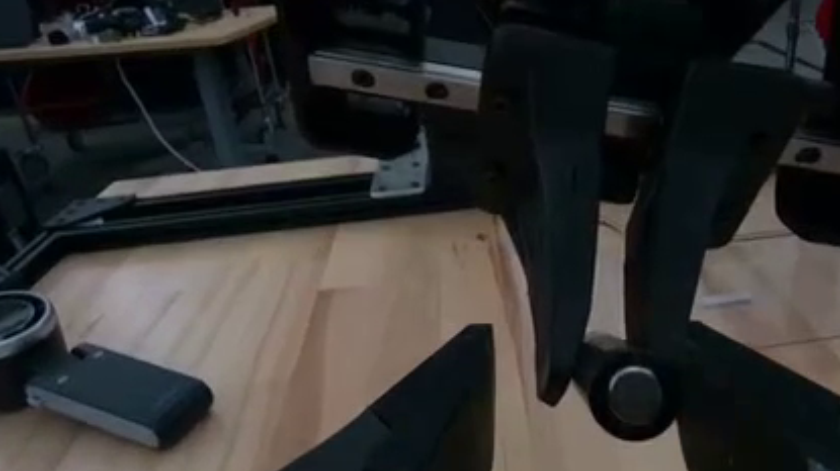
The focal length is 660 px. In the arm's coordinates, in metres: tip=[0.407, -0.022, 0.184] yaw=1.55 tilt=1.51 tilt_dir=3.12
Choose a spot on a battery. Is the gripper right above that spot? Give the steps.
Battery: at (632, 395)
Where the gripper would land: (573, 364)
Offset right in the image ≈ 0.009 m
Offset up in the image ≈ -0.009 m
Image right, in the arm's axes = (cos(yaw), sin(yaw)) = (cos(1.55), sin(1.55)) = (0.021, 1.000)
Image up, in the arm's axes = (-sin(yaw), cos(yaw)) = (-1.000, 0.021)
Move = offset right × image right + offset up × image up = 0.009 × (0.021, 1.000) + (-0.009) × (-1.000, 0.021) = (0.009, 0.009) m
Goal = tip + move = (0.407, -0.022) + (0.009, 0.009) = (0.416, -0.013) m
Distance to move = √(0.009² + 0.009²) = 0.013 m
Lined up (within 0.02 m)? 0.013 < 0.02, so yes
